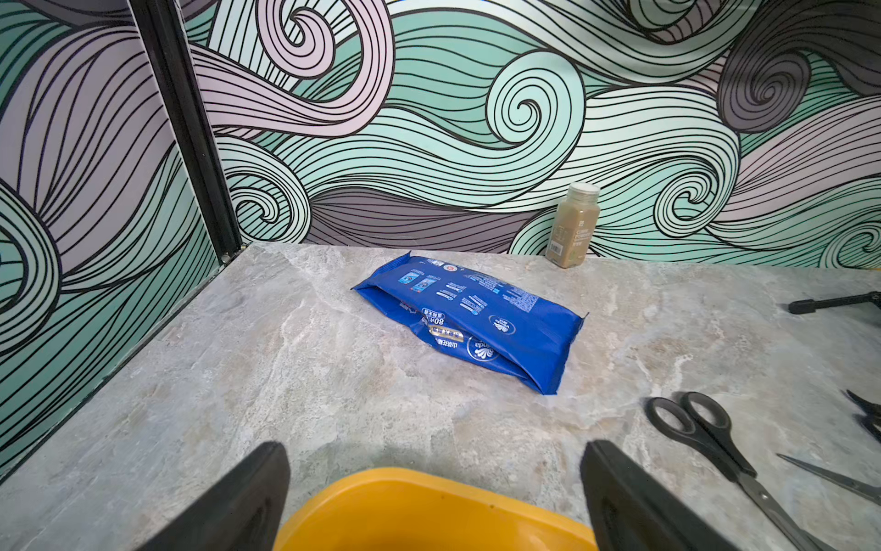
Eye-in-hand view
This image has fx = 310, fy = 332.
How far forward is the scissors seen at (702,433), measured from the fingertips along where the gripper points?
101 mm

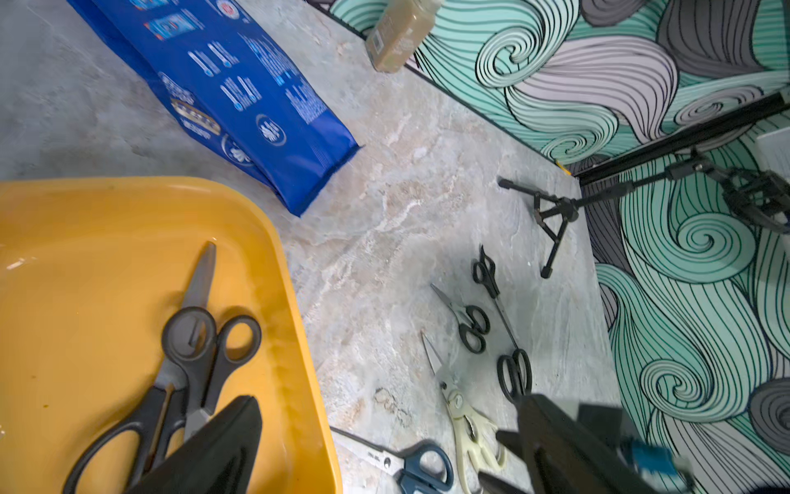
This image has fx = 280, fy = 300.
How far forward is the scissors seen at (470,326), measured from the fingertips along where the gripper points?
236 mm

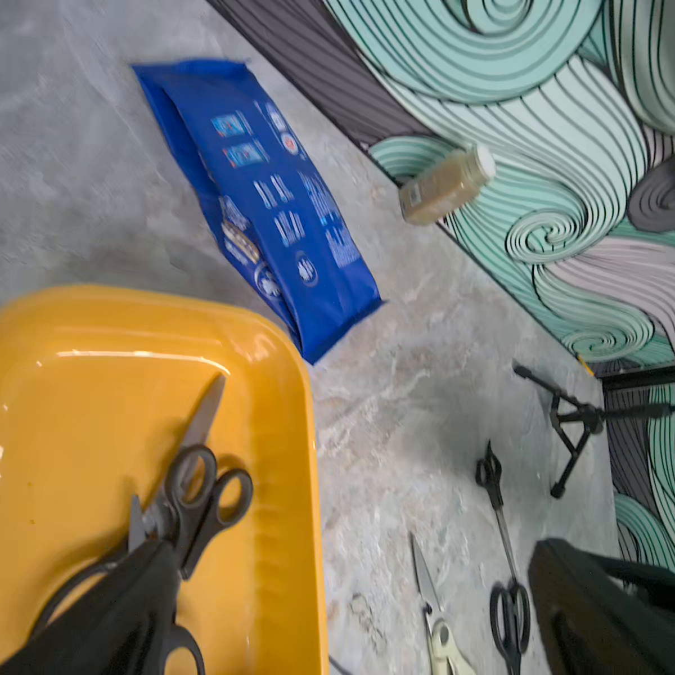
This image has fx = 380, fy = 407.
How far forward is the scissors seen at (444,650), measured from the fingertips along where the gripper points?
132 mm

